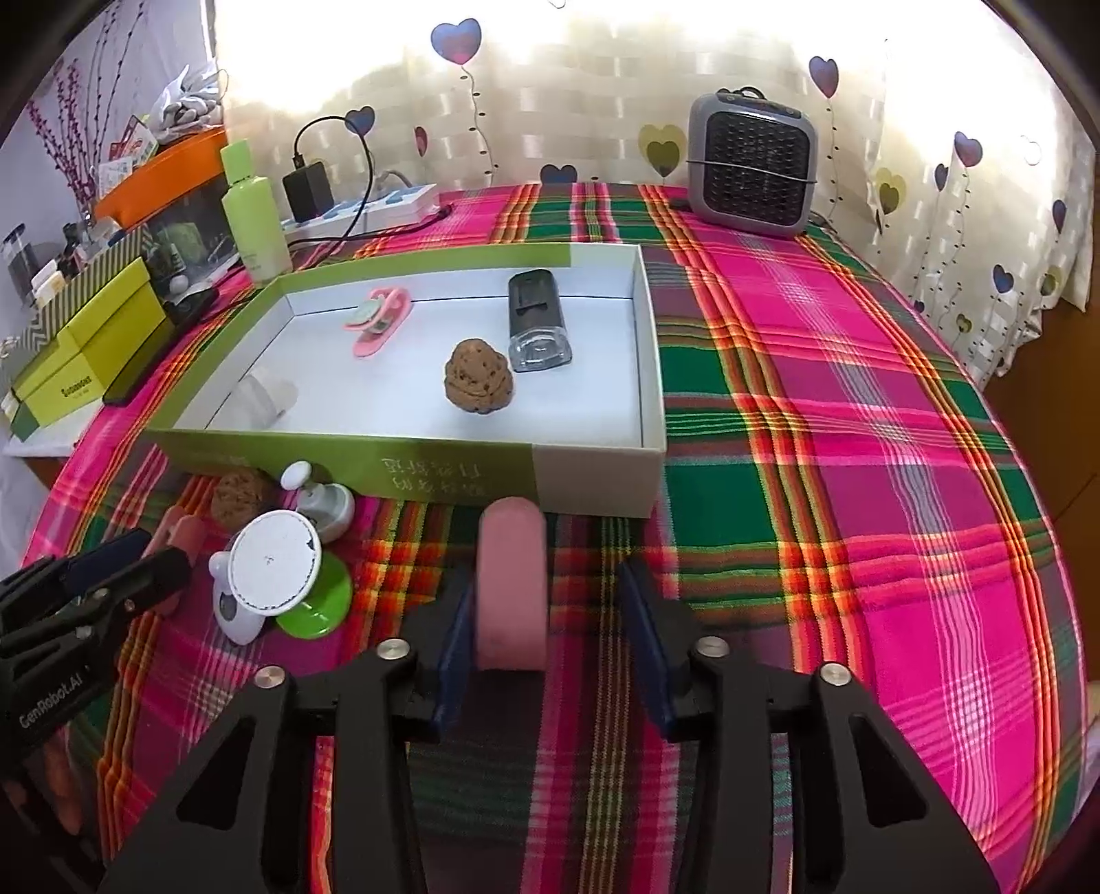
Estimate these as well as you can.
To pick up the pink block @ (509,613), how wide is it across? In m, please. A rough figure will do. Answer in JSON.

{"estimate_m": 0.02}

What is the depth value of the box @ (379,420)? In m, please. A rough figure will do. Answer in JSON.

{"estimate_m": 0.18}

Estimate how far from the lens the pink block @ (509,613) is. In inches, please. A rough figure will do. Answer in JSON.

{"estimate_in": 4}

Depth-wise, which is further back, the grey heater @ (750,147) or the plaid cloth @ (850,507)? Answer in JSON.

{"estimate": "grey heater"}

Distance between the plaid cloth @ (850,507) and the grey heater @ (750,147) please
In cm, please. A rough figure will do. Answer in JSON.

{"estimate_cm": 31}

